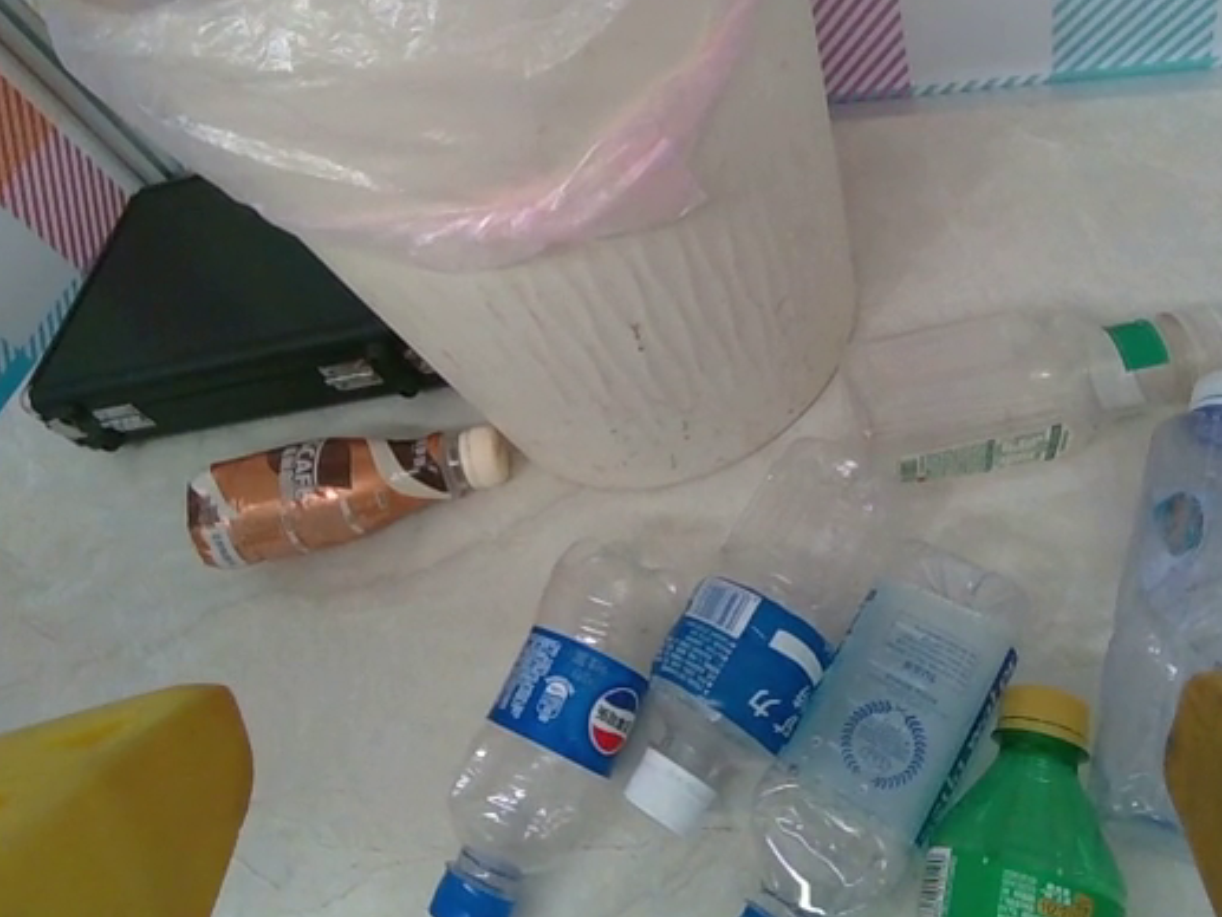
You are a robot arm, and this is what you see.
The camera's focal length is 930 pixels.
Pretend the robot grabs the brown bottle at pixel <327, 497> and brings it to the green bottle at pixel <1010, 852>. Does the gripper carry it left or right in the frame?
right
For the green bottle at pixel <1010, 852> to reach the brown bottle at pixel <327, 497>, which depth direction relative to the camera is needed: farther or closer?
farther
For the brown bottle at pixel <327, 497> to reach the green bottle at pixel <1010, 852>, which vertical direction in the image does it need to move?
down
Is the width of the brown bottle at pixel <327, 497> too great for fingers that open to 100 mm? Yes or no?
no
